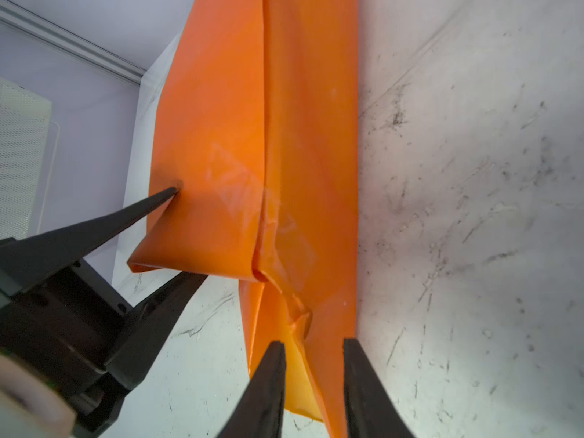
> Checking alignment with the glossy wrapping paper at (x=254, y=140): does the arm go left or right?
left
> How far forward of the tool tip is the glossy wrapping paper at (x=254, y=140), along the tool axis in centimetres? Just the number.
4.8
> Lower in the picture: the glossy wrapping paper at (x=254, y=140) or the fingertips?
the fingertips
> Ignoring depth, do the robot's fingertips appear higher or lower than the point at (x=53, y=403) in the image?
higher
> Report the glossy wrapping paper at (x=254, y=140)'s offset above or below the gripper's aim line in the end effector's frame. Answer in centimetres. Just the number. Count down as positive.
-6.6
